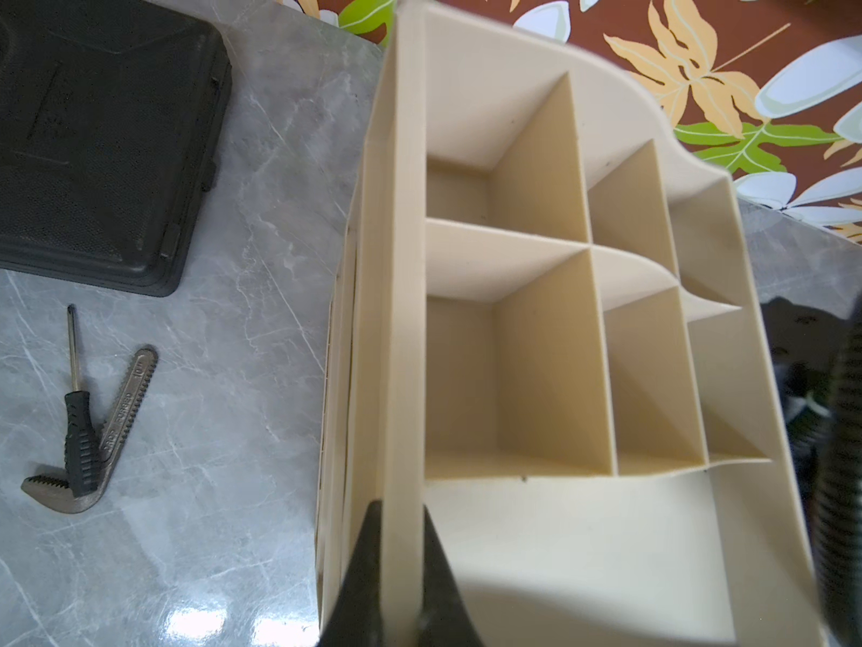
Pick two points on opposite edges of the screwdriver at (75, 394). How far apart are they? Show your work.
Actual span ≈ 14.4 cm
Endpoints: (67, 307), (85, 494)
Apparent span = sqrt((85 - 67)^2 + (494 - 307)^2) = 188 px
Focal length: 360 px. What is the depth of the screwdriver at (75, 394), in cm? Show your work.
Depth = focal length * actual span / apparent span = 360 * 14.4 / 188 = 27.6 cm
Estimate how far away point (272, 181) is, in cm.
37.4
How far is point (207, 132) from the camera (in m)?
0.325
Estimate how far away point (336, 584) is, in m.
0.117
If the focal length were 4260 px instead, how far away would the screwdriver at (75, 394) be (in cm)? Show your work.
Depth = focal length * actual span / apparent span = 4260 * 14.4 / 188 = 326.3 cm
